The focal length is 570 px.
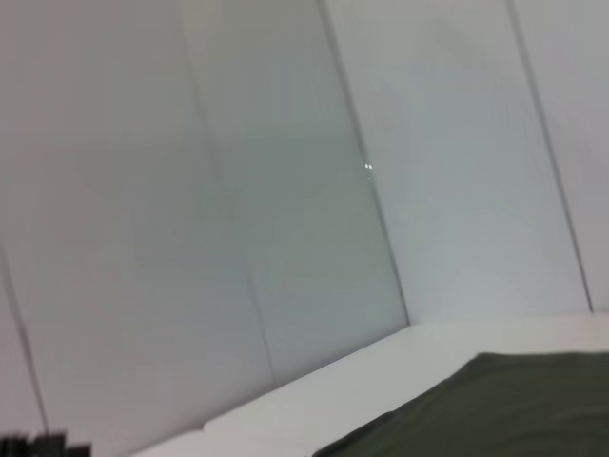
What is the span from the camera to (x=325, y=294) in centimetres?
115.7

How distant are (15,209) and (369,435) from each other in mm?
551

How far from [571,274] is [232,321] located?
60.3cm

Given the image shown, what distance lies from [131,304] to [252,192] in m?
0.32

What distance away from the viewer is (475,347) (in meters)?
0.97

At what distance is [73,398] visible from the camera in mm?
795

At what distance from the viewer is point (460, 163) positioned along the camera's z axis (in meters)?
1.13

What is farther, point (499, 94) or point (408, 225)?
point (408, 225)

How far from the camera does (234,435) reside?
84.3 cm

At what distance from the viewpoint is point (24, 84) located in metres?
0.83

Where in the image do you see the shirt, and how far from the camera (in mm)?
(496,400), 692 mm

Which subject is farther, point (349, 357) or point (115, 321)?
point (349, 357)

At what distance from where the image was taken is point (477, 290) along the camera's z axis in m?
1.17

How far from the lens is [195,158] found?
100.7 centimetres

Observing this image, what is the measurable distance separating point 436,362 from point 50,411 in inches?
22.61

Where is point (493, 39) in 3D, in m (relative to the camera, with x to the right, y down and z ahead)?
(0.324, -0.338, 1.029)

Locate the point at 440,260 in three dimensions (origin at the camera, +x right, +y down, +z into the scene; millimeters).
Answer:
(274, 63, 1214)
